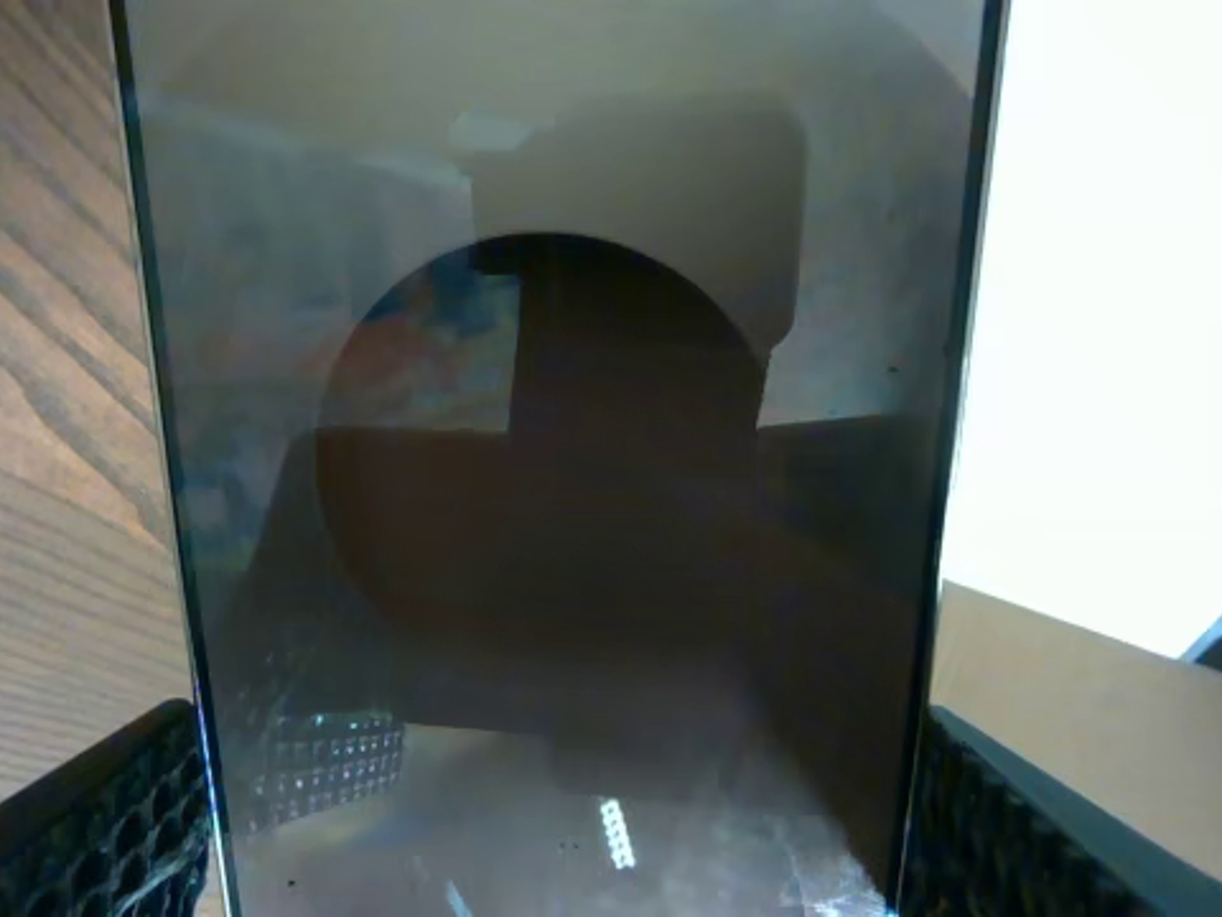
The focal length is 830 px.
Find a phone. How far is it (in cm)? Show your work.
Pixel: (558, 240)
Endpoints: (166, 457), (950, 457)
Size in pixels = 950 − 166 = 784 px
Real size ≈ 7.8 cm
Depth = focal length × real size / size in pixels = 830 × 7.8 / 784 = 8.3 cm
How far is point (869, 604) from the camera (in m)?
0.085
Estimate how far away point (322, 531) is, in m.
0.084
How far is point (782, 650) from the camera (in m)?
0.086
